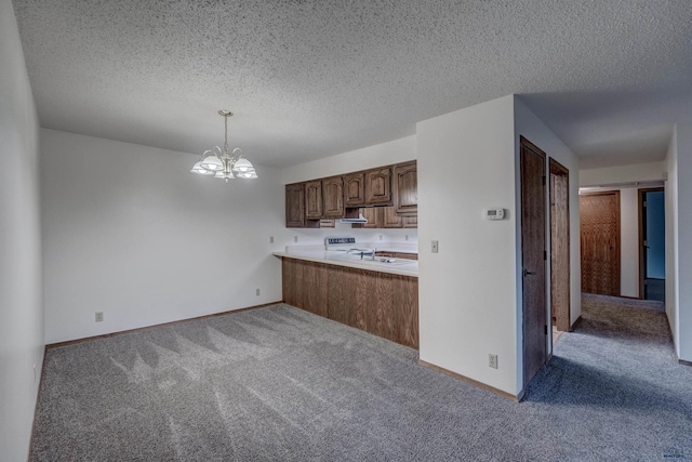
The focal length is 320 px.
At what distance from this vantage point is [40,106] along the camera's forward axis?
2746mm

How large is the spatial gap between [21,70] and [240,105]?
1315mm

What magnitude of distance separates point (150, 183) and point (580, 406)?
4986mm

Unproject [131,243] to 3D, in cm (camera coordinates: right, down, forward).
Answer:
(-267, 16, 398)

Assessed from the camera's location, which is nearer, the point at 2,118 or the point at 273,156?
the point at 2,118

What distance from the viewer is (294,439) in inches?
78.5

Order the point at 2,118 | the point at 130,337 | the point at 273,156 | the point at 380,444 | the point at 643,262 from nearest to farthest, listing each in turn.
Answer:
the point at 2,118 < the point at 380,444 < the point at 130,337 < the point at 273,156 < the point at 643,262

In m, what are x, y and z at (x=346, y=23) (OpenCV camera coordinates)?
(0.00, -1.05, 1.61)

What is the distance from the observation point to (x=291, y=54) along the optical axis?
6.25 ft

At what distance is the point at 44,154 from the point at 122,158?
701 mm

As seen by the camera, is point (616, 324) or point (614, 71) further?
point (616, 324)

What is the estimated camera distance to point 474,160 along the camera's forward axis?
2668mm

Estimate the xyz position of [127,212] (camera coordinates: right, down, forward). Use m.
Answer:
(-2.71, -0.23, 3.95)

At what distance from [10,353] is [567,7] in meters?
3.04

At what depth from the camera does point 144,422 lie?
2.17m

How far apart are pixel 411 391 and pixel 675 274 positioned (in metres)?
3.19

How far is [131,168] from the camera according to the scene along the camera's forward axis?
3.98 meters

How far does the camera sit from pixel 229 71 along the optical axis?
6.95 ft

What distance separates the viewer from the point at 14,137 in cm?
168

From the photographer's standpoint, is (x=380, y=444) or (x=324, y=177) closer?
(x=380, y=444)

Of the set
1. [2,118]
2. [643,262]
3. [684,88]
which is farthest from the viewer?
[643,262]

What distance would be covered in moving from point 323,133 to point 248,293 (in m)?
2.90

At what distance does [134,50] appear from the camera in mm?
1864
